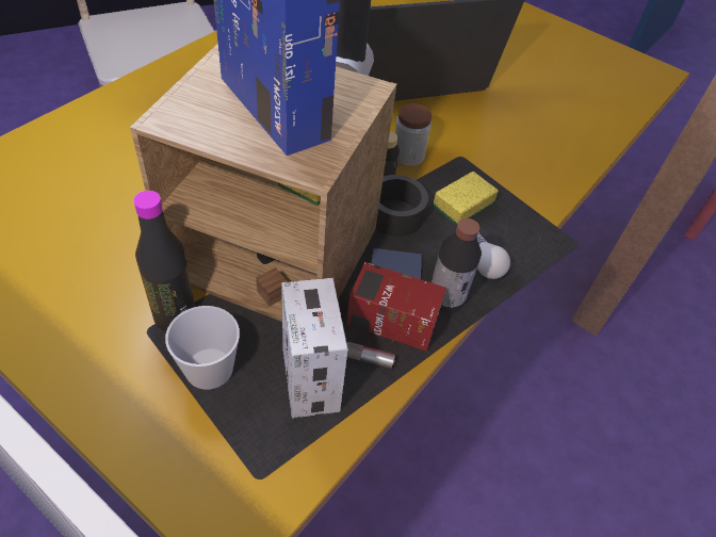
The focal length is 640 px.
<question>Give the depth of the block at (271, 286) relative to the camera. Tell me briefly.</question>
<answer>912 millimeters from the camera.</answer>
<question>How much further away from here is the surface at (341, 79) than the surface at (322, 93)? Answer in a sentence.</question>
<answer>It's 143 millimeters deeper.</answer>
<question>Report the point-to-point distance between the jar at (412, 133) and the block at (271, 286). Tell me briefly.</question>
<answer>roughly 389 millimeters</answer>
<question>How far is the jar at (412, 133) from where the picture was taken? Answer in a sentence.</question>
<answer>The jar at (412, 133) sits about 1102 millimeters away.</answer>
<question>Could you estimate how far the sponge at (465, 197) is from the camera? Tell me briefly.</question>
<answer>About 1074 millimeters from the camera.</answer>
